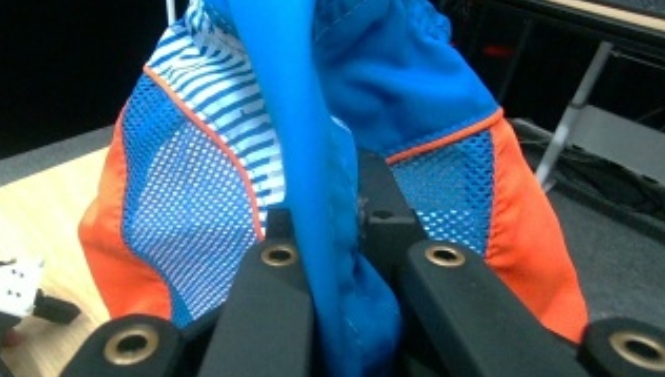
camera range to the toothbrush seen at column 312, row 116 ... toothbrush not found
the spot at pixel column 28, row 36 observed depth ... 1.34 metres
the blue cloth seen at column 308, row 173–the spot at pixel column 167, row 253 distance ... 0.08 metres
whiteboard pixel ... whiteboard not found
